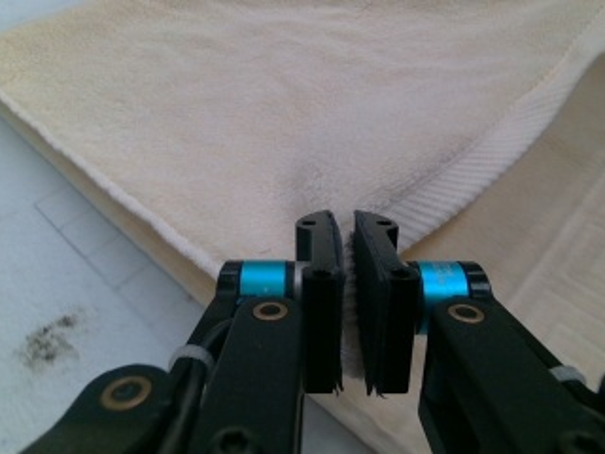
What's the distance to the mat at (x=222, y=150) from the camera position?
21.3 centimeters.
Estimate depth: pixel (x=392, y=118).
23.4 centimeters.
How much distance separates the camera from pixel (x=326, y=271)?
8.3 centimeters.
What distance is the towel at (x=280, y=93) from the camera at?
24.8 centimeters.
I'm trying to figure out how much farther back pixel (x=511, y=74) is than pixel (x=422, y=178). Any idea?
6.9 centimeters.
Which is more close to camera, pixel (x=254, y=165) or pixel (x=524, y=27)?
Pixel (x=254, y=165).
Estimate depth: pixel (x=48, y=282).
16.9 centimeters.
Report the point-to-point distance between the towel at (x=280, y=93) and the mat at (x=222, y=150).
6.1 centimeters.
